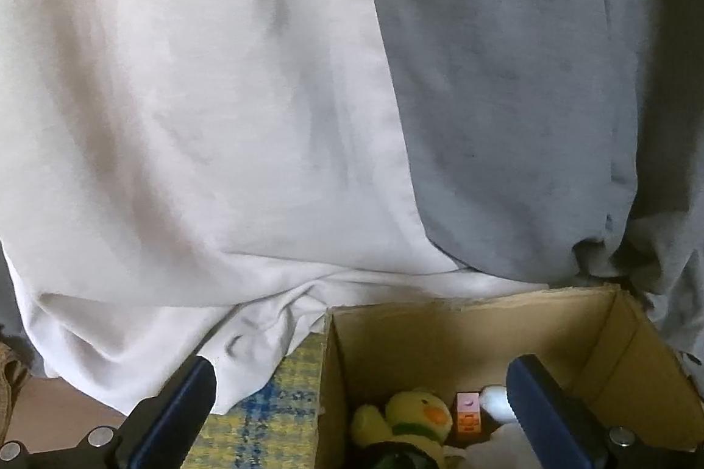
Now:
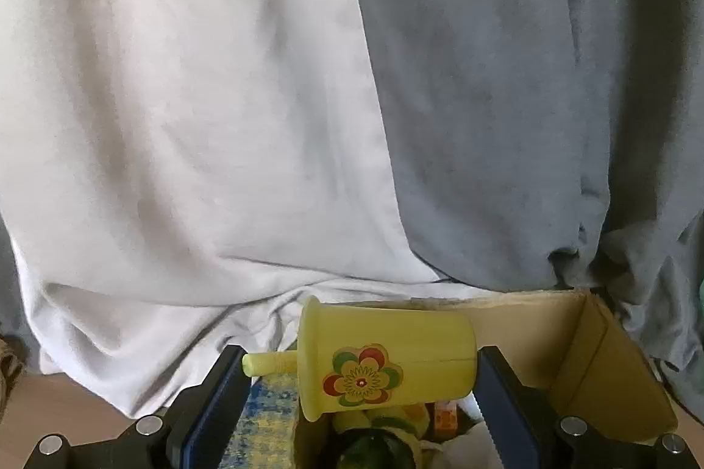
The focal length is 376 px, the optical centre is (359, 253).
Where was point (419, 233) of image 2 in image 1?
[436, 222]
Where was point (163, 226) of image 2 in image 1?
[160, 224]
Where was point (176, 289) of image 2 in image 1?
[178, 291]
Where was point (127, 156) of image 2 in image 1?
[116, 152]
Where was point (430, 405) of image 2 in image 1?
[452, 408]
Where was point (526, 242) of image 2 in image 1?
[551, 232]
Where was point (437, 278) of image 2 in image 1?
[455, 267]
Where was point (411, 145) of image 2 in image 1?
[428, 128]
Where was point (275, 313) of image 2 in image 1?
[286, 308]
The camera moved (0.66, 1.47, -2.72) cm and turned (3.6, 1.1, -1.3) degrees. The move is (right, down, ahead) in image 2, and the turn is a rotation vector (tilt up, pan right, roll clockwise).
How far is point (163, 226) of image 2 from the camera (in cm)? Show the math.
Match in image 1: (160, 224)
Lens distortion: too large to triangulate
Estimated depth ≈ 31.1 cm
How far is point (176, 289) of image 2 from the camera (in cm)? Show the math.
Match in image 1: (178, 291)
Lens distortion: too large to triangulate
Estimated depth ≈ 32.9 cm
